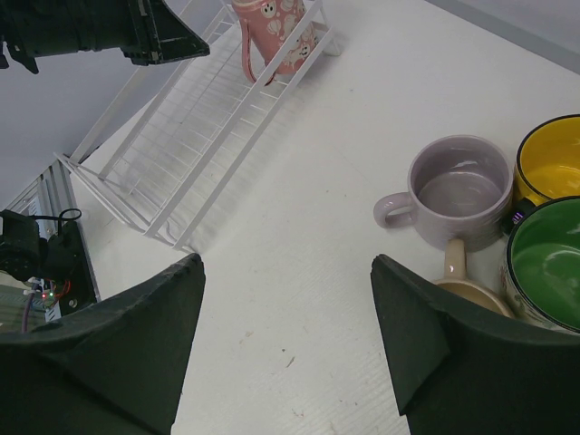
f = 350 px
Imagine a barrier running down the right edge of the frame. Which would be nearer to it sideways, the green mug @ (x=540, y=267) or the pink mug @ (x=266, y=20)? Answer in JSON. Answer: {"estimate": "the green mug"}
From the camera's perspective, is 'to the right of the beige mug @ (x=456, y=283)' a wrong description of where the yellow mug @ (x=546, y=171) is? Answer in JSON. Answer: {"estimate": "no"}
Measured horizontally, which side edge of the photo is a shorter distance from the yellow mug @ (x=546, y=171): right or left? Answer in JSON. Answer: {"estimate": "right"}
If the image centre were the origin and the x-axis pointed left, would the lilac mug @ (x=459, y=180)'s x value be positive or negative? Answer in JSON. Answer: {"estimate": "negative"}
